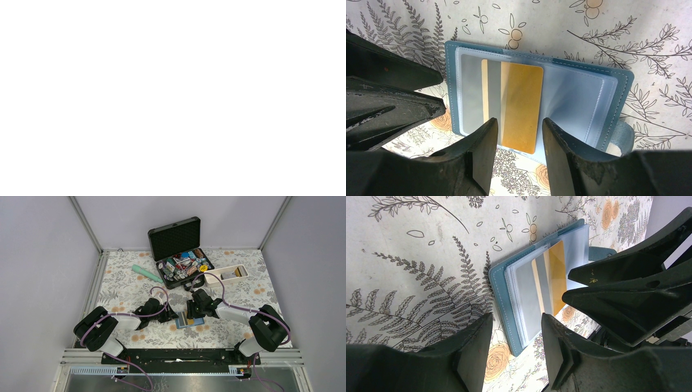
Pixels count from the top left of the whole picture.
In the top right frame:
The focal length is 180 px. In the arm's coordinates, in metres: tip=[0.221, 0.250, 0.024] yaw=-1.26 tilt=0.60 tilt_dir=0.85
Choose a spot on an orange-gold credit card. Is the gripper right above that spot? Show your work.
Orange-gold credit card: at (521, 106)
Going straight down, the gripper lands at: (522, 117)
Offset right in the picture ≈ -0.001 m
Offset up in the picture ≈ 0.011 m
Picture right, in the arm's axes = (cos(yaw), sin(yaw)) = (cos(-1.26), sin(-1.26)) = (0.306, -0.952)
Picture up, in the arm's axes = (-sin(yaw), cos(yaw)) = (0.952, 0.306)
Move = offset right * picture right + offset up * picture up = -0.001 * (0.306, -0.952) + 0.011 * (0.952, 0.306) = (0.010, 0.004) m
Target = tip + move = (0.221, 0.250) + (0.010, 0.004) = (0.231, 0.254) m
Length of the move = sqrt(0.010^2 + 0.004^2) = 0.011 m
Lined up (within 0.02 m)? 0.011 < 0.02, so yes
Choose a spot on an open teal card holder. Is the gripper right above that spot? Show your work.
Open teal card holder: at (451, 73)
Going straight down, the gripper lands at: (522, 117)
Offset right in the picture ≈ -0.074 m
Offset up in the picture ≈ 0.033 m
Picture right, in the arm's axes = (cos(yaw), sin(yaw)) = (cos(-1.26), sin(-1.26)) = (0.306, -0.952)
Picture up, in the arm's axes = (-sin(yaw), cos(yaw)) = (0.952, 0.306)
Move = offset right * picture right + offset up * picture up = -0.074 * (0.306, -0.952) + 0.033 * (0.952, 0.306) = (0.009, 0.081) m
Target = tip + move = (0.221, 0.250) + (0.009, 0.081) = (0.230, 0.331) m
Length of the move = sqrt(0.009^2 + 0.081^2) = 0.081 m
Lined up (within 0.02 m)? 0.081 >= 0.02, so no
